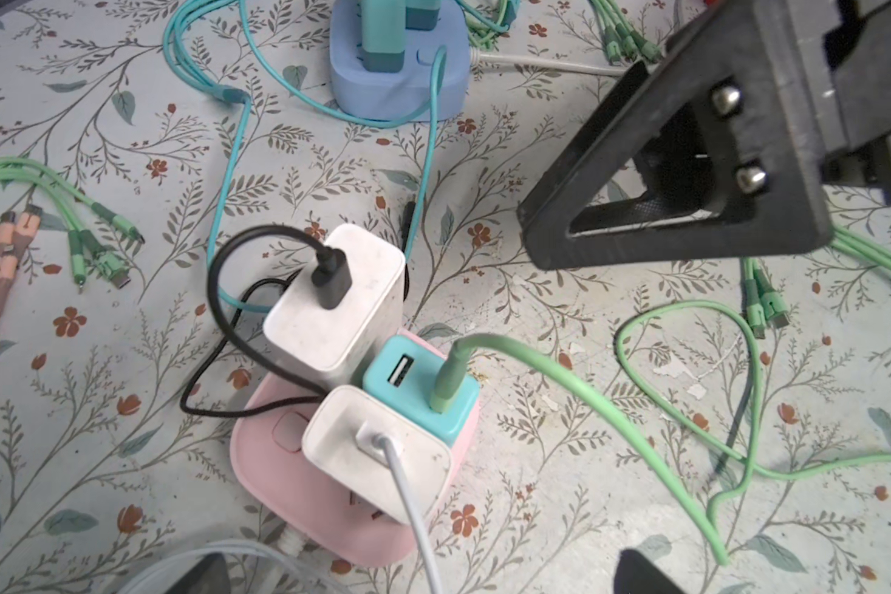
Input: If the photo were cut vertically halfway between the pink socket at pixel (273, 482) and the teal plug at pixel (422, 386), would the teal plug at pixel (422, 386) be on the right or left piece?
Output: right
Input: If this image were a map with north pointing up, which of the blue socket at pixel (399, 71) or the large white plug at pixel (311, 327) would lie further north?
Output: the blue socket
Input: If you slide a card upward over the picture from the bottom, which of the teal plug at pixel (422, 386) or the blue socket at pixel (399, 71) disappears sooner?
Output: the teal plug
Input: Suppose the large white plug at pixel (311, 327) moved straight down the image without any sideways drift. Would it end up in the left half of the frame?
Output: yes
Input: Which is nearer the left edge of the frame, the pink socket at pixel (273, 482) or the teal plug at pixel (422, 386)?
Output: the pink socket
